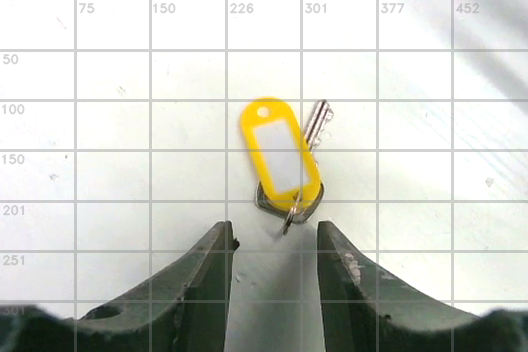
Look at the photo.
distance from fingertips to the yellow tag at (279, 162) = 0.03 metres
